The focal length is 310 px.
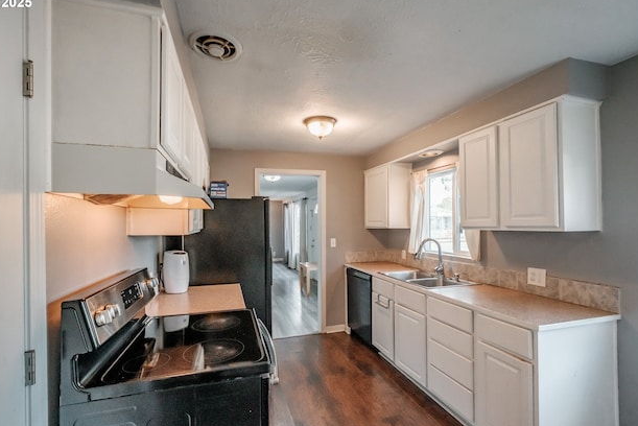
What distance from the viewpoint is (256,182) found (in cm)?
378

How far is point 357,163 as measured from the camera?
4.19 metres

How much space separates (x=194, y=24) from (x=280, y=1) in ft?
1.42

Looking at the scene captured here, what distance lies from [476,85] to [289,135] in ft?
5.79

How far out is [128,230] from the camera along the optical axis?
170cm

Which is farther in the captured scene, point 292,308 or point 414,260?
point 292,308

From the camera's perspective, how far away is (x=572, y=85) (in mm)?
1769

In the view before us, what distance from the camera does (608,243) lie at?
1802 mm

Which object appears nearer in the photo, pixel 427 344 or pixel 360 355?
pixel 427 344

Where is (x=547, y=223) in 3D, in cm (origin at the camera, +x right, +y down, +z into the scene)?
(135, 7, 182)

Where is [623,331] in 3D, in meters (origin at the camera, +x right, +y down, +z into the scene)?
(1.71, 0.67, 1.72)

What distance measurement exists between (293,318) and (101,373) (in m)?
3.63

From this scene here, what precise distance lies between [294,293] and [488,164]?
4656 millimetres

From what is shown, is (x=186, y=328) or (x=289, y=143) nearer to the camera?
(x=186, y=328)

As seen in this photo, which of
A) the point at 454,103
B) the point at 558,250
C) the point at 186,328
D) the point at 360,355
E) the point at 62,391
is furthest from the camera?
the point at 360,355

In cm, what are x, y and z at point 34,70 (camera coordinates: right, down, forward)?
(-75, -38, 82)

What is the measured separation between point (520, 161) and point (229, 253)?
7.67 ft

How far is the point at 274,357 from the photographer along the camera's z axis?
1359 mm

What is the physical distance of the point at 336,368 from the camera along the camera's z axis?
2.96m

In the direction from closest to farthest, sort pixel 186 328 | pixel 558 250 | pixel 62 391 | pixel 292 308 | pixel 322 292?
pixel 62 391 < pixel 186 328 < pixel 558 250 < pixel 322 292 < pixel 292 308

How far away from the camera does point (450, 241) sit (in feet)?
10.2

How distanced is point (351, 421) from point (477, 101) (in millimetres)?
2521

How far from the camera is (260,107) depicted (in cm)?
246
